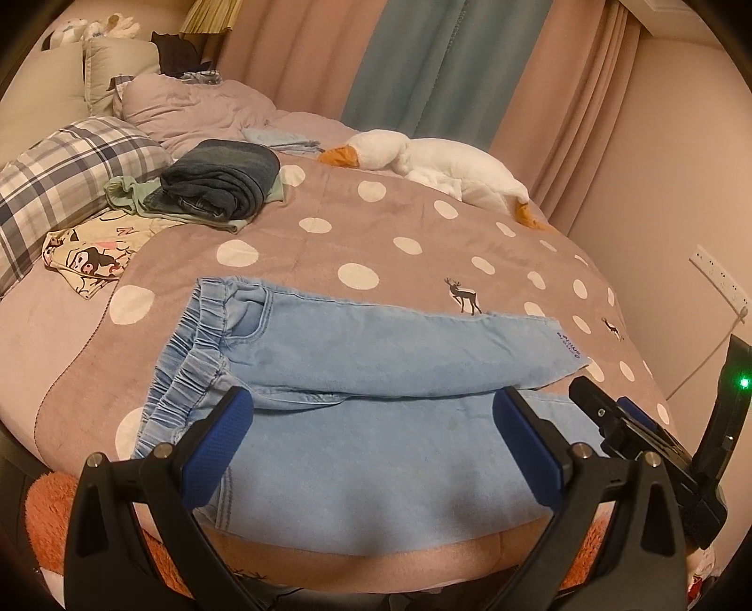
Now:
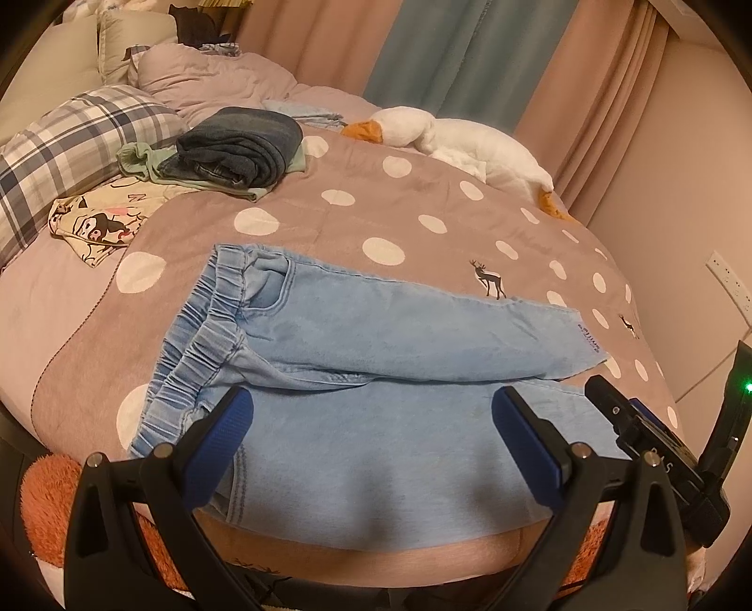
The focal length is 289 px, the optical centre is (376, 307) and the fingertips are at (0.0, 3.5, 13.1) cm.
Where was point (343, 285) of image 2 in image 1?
[319, 311]
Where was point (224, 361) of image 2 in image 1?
[209, 385]
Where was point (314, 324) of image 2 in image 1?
[291, 349]
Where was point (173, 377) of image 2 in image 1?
[164, 400]
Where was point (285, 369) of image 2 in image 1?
[265, 391]
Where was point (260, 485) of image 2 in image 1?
[245, 496]
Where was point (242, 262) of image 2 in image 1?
[223, 295]
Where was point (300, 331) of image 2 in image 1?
[278, 356]
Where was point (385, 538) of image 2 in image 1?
[365, 543]
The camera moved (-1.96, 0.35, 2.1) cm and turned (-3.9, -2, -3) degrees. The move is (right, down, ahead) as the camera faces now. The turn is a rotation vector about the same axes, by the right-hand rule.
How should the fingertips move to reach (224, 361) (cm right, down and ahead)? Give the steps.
Same point in image 1: (209, 385)
Lens distortion: too large to triangulate
Depth by eye ≈ 19.0 cm
Right of the camera ≈ -11.2 cm
Down from the camera ≈ 4.0 cm
From the fingertips = (right, down, depth) − fingertips = (-11.2, 4.0, 19.0) − (0.0, 3.5, 13.1) = (-11.2, 0.5, 5.9) cm
Would the fingertips close on that exact spot? no
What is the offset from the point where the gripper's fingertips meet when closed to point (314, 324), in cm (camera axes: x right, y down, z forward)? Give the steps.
Same point in image 1: (291, 349)
Lens distortion: too large to triangulate
Depth by eye ≈ 28.0 cm
Right of the camera = (x − centre x) × depth ÷ focal length = (314 − 376) × 28.0 ÷ 289 = -6.0 cm
Down from the camera = (y − centre y) × depth ÷ focal length = (324 − 307) × 28.0 ÷ 289 = 1.6 cm
From the fingertips = (right, down, depth) − fingertips = (-6.0, 1.6, 28.0) − (0.0, 3.5, 13.1) = (-6.0, -1.9, 14.9) cm
Would the fingertips close on that exact spot? no
